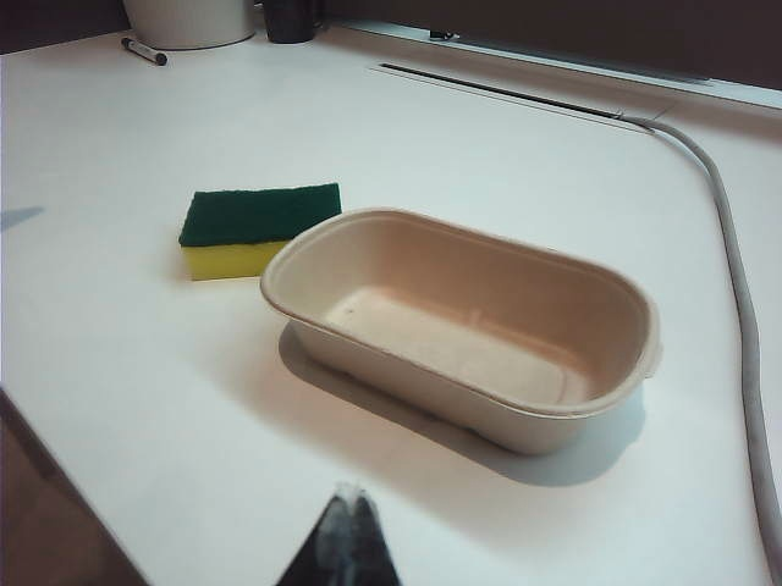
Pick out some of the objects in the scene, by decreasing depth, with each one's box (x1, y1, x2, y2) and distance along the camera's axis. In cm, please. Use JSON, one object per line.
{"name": "green and yellow sponge", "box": [178, 183, 341, 280], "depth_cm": 35.4}
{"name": "gray cable", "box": [618, 116, 782, 586], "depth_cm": 32.0}
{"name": "beige rectangular container", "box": [261, 210, 660, 454], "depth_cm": 29.9}

